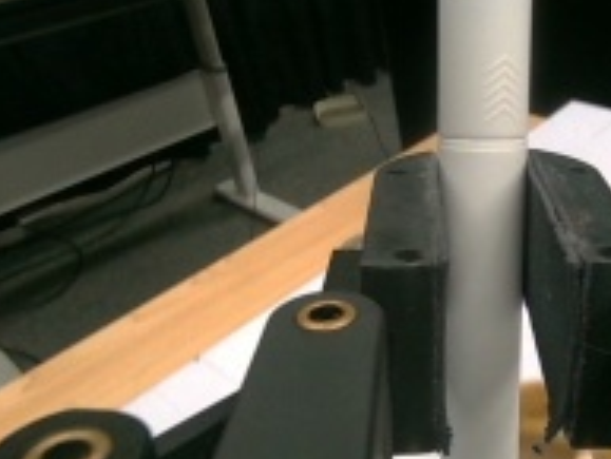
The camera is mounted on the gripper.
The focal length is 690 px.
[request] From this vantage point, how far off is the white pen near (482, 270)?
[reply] 3.8 inches
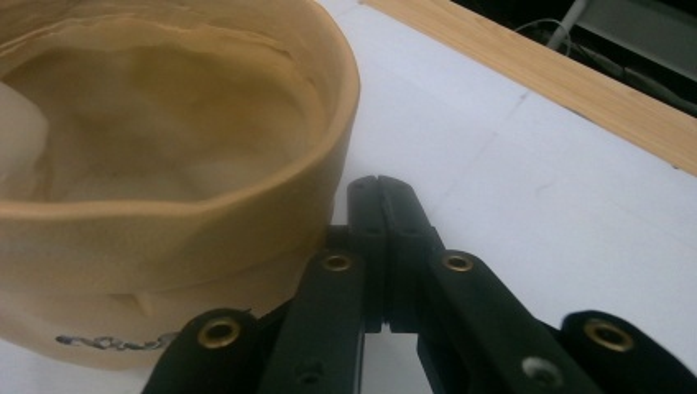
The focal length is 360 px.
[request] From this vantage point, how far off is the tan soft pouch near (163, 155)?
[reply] 5.6 inches
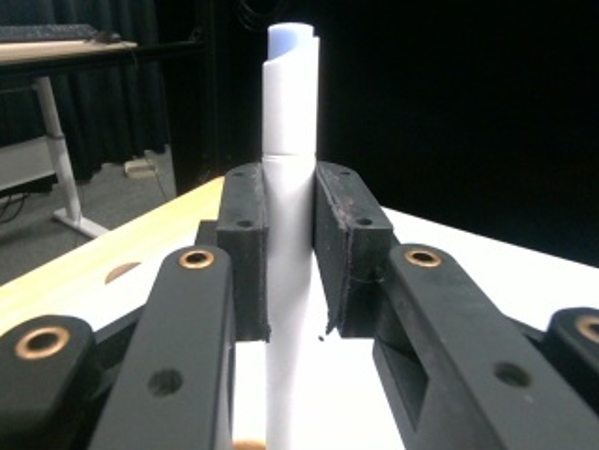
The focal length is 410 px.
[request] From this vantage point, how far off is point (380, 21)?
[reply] 23.3 inches
